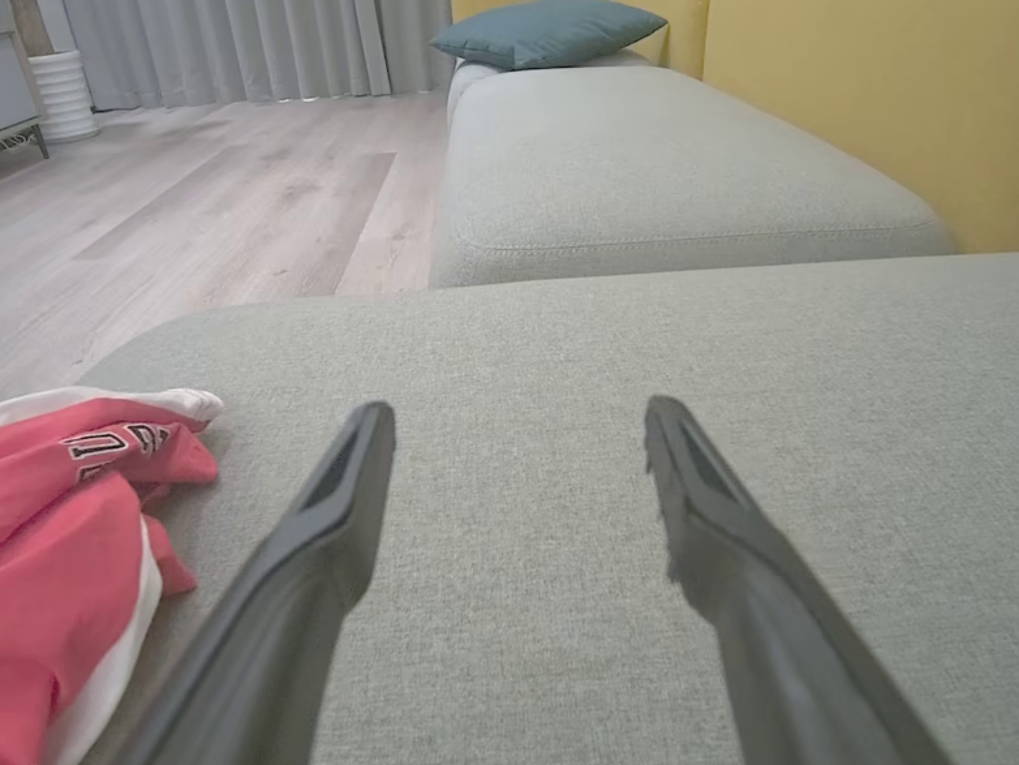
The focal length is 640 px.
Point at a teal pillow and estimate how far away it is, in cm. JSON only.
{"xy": [553, 31], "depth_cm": 158.0}
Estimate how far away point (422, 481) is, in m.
0.285
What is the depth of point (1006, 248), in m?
0.657
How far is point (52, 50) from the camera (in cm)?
282.1
